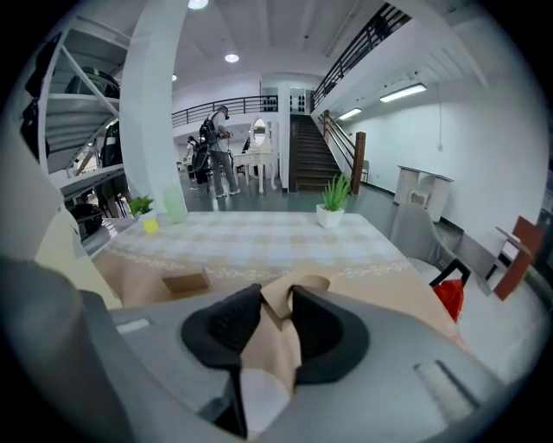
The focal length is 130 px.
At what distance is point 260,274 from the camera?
0.608ft

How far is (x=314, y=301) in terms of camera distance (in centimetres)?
7.3

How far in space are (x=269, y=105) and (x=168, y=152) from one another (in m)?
6.07

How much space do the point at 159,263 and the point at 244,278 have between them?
17.7 cm

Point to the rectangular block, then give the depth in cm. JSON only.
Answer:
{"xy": [186, 282], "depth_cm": 14.4}

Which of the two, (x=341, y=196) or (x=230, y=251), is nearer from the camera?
(x=230, y=251)

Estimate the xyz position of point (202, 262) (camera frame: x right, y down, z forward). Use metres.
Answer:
(-0.132, 0.072, 0.203)

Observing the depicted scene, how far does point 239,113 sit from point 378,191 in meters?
5.88

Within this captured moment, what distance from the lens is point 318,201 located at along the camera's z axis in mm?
2115

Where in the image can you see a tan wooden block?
(304, 281)

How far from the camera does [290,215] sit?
374 millimetres

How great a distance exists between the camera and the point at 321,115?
388.5cm

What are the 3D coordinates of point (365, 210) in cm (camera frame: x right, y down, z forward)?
(135.5, -17.0, 181.1)

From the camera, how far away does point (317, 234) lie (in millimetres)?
282

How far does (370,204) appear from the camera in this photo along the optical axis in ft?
6.67

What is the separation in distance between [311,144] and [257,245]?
4.20m

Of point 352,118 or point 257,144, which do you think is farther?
point 352,118

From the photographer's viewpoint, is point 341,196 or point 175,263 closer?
point 175,263

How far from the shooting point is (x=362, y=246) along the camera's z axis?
239mm
